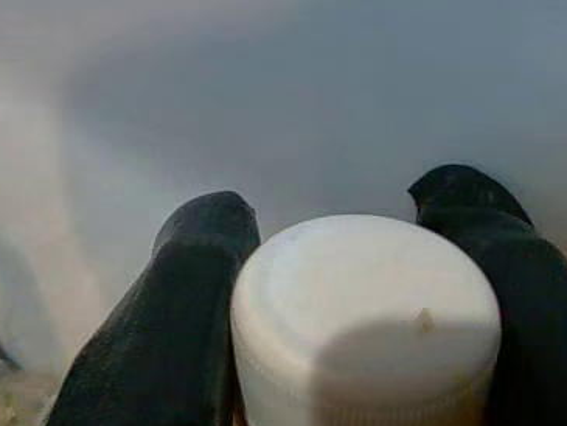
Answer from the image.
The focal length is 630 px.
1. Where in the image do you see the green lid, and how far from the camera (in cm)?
I can't see the green lid here.
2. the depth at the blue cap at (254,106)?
I don't see the blue cap anywhere in the frame.
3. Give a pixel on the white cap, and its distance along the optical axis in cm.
(364,347), 6.0 cm
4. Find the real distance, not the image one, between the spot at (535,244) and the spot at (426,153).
2.1 cm or so.
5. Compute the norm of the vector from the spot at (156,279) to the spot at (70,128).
About 10.4 cm, straight-line.
